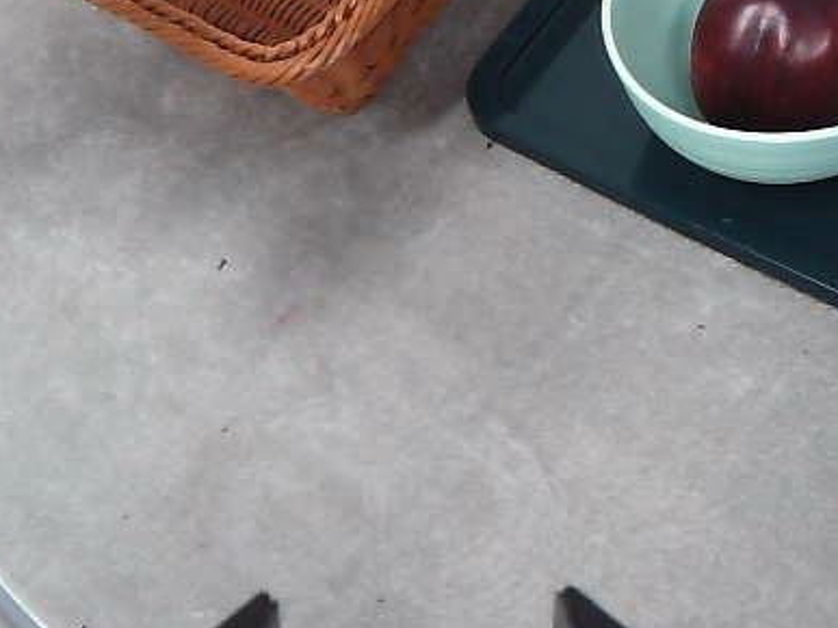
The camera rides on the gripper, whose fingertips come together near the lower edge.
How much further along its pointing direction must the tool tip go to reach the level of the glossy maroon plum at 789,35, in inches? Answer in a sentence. The approach-axis offset between the TCP and the glossy maroon plum at 789,35 is 8.6 inches.
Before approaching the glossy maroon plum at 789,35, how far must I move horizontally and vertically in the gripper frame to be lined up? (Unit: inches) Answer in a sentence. The gripper should go 4.6 inches to the right and 2.5 inches up.
